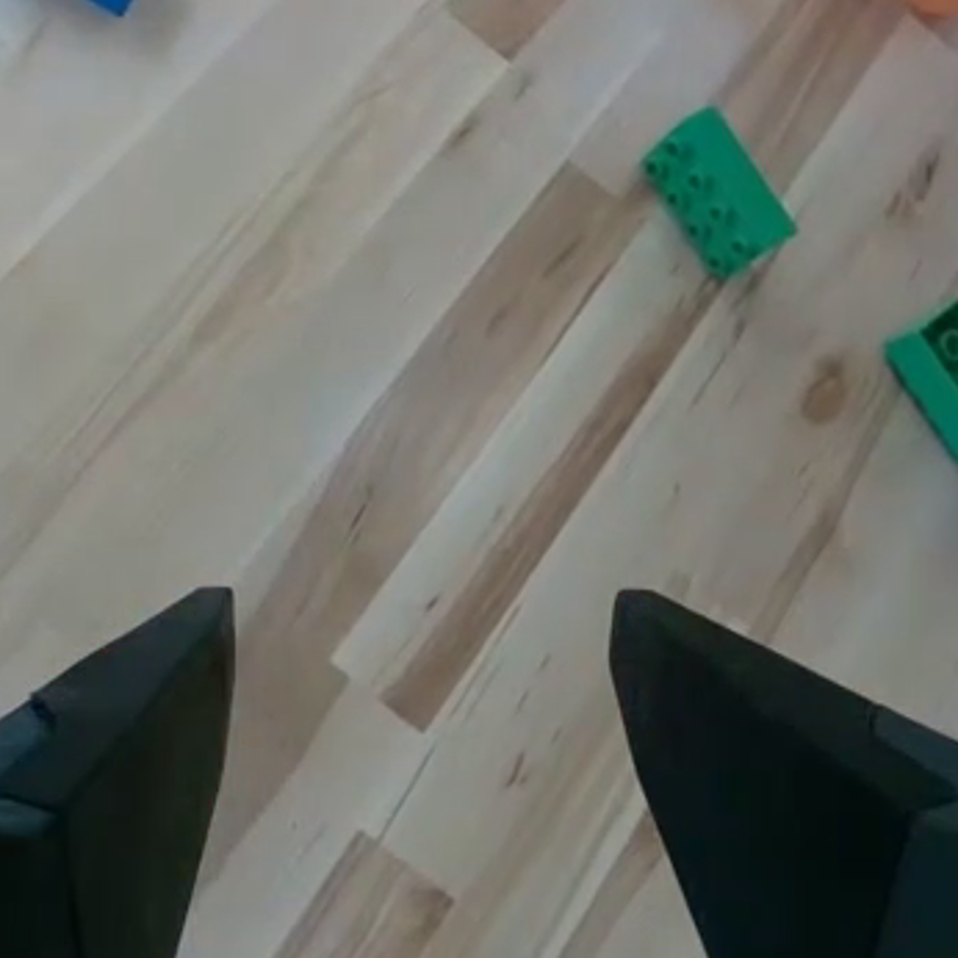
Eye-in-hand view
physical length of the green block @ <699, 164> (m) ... 0.061
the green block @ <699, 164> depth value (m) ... 0.364
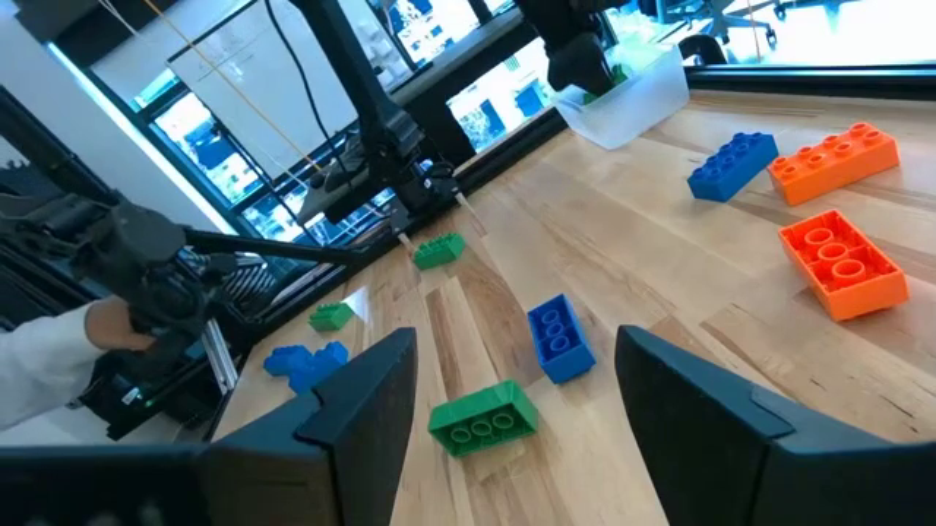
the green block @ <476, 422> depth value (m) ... 0.301
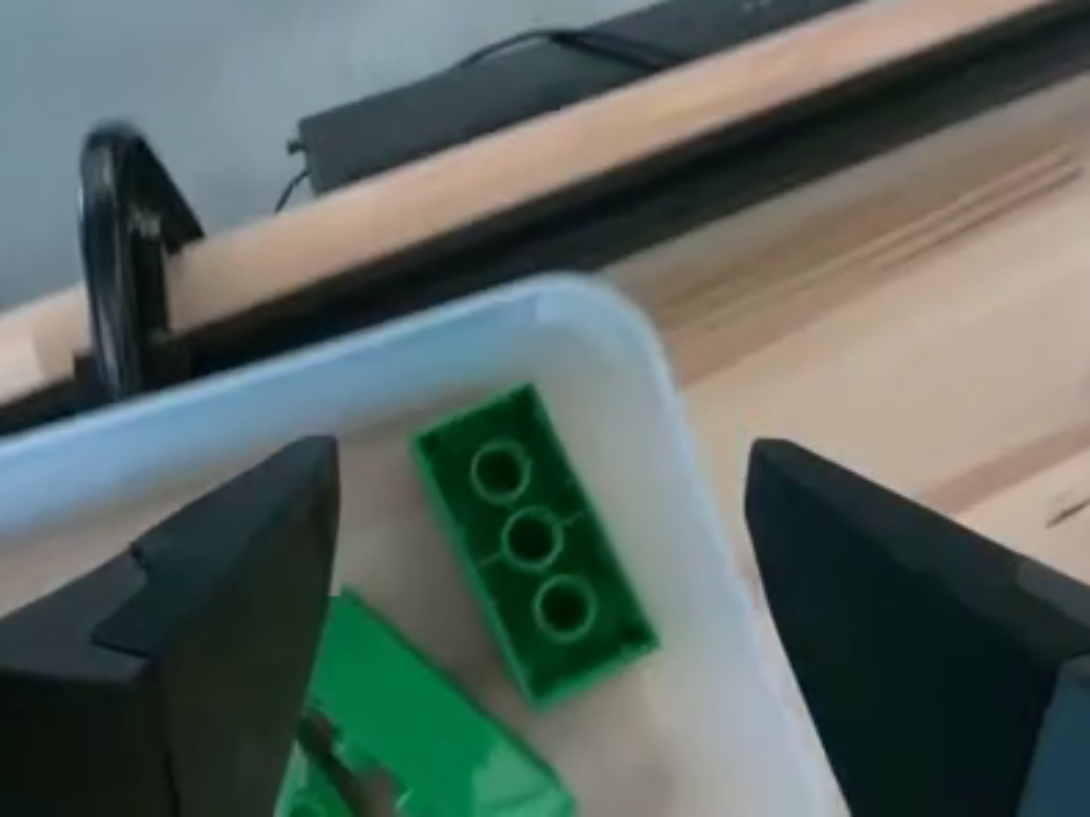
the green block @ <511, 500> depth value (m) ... 0.204
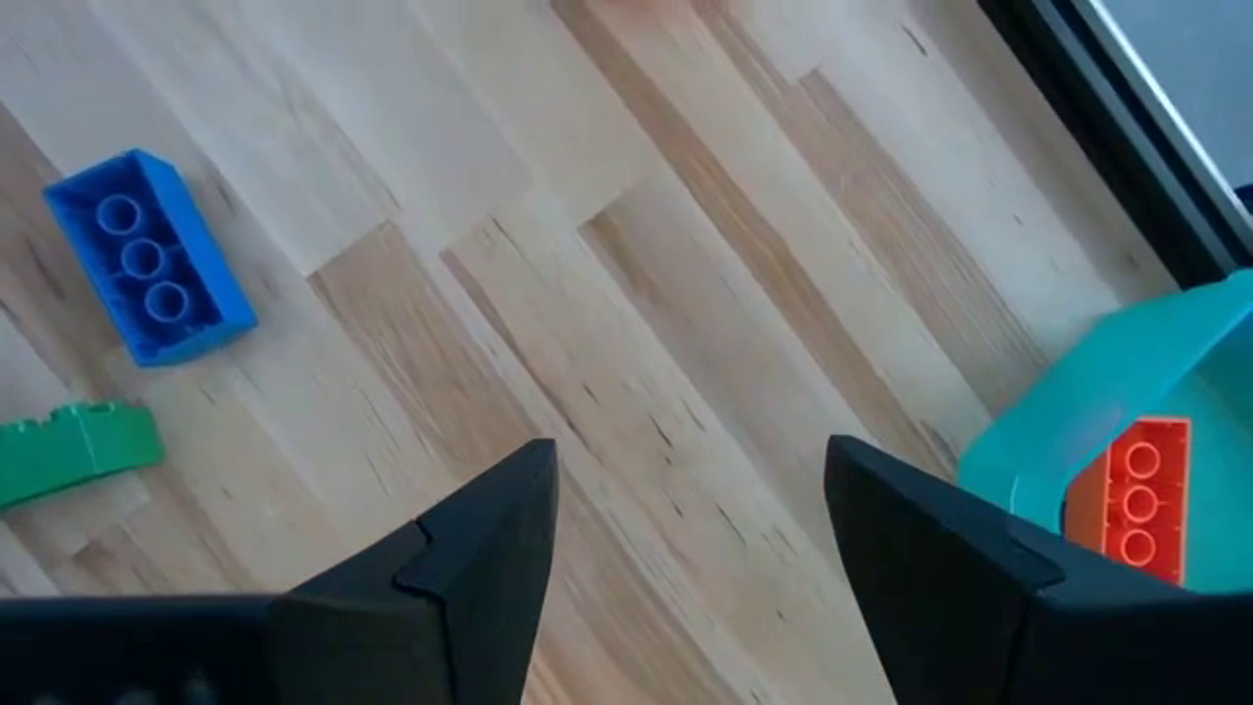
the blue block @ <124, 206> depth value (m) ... 0.209
